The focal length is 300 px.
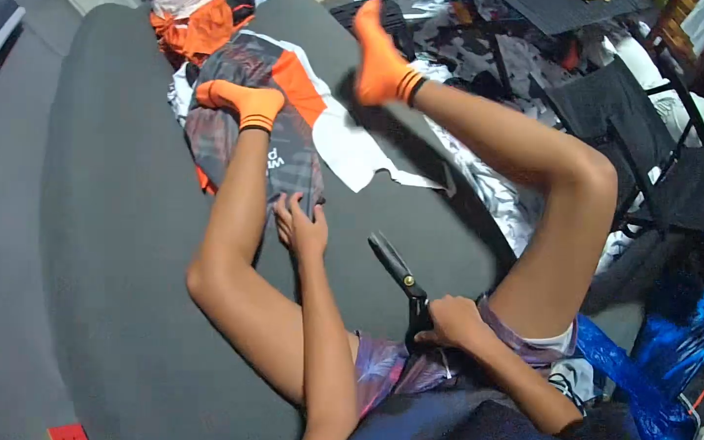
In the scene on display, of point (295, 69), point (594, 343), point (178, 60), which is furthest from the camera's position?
point (178, 60)

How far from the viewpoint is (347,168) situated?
59.0cm

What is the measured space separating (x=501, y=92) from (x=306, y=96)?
788mm

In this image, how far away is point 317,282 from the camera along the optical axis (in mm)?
452

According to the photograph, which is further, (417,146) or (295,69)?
(295,69)

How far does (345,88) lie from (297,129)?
0.139 meters

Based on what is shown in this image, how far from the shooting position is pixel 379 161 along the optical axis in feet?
1.906

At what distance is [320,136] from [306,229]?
217 millimetres

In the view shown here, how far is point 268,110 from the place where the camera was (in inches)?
24.79

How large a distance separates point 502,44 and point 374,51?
89.2 centimetres

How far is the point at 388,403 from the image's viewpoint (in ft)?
1.132

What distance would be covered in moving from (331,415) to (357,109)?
1.819ft

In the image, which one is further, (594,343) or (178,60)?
(178,60)

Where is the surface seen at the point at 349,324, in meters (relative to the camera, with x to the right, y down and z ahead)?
(-0.005, 0.182, 0.503)

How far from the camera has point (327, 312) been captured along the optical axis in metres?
0.427

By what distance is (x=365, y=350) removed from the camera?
0.459 metres

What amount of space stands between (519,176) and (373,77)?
311mm

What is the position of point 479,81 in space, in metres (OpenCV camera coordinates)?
(0.487, -0.529, 0.994)

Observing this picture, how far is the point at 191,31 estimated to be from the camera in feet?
2.185

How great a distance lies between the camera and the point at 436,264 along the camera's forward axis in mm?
522

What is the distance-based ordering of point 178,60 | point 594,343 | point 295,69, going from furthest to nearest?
point 178,60 → point 295,69 → point 594,343

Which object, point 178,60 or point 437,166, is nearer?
point 437,166

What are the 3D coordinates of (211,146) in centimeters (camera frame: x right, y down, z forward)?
(-33.0, -17.1, 63.8)
